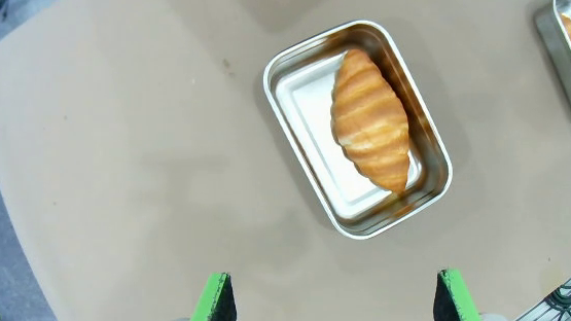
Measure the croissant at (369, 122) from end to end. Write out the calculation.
Physical span ≈ 12.3 cm
Opposite edges: (337, 74), (407, 179)
Apparent span = √((407 − 337)² + (179 − 74)²) = 126 px
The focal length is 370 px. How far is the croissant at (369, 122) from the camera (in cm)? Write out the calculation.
Distance from the camera = focal length × physical span / apparent span = 370 × 12.3 / 126 = 36.1 cm
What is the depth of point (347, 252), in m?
0.387
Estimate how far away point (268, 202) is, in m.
0.373
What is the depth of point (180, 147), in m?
0.357
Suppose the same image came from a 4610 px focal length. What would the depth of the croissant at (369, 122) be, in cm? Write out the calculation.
Distance from the camera = focal length × physical span / apparent span = 4610 × 12.3 / 126 = 450.0 cm
